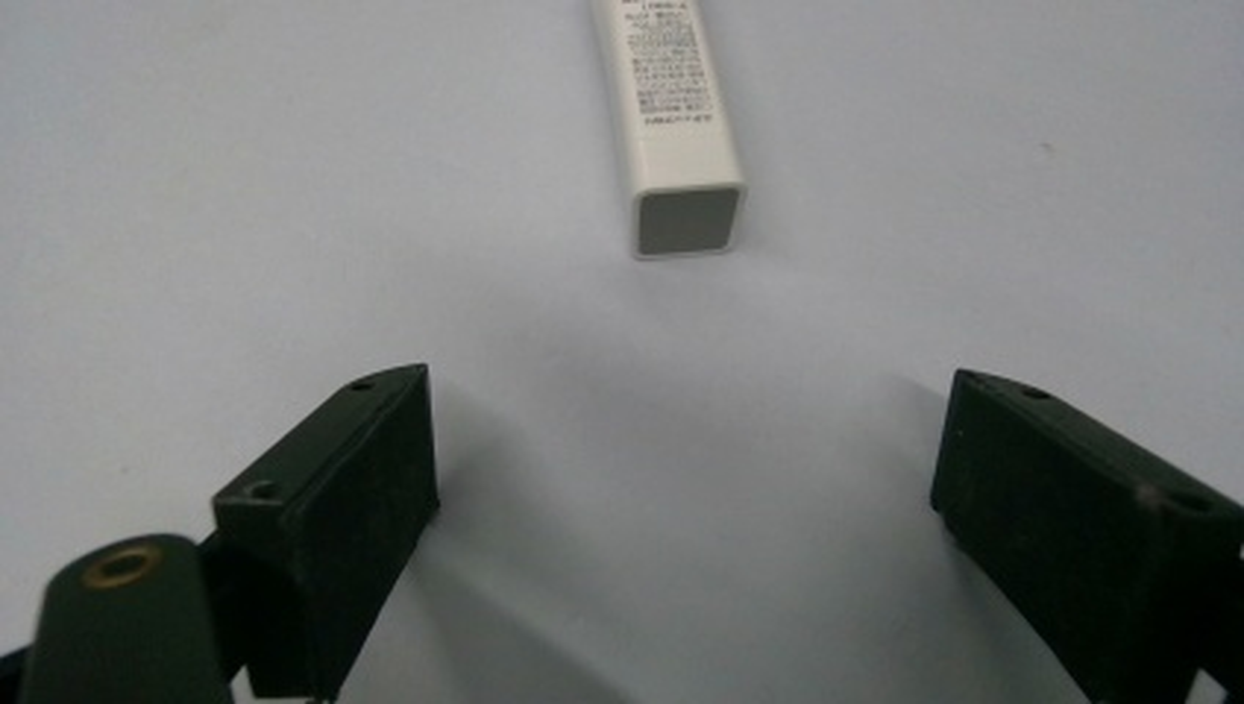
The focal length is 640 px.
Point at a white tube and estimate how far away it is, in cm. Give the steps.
Position in the image: (667, 112)
Opposite edges: (619, 132), (723, 114)
Span in the image = sqrt((723 - 619)^2 + (132 - 114)^2) = 106 px
Actual span: about 1.8 cm
Distance = focal length * actual span / span in the image = 640 * 1.8 / 106 = 10.9 cm
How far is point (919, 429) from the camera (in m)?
0.106
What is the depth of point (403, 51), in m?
0.153
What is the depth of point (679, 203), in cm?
10.7
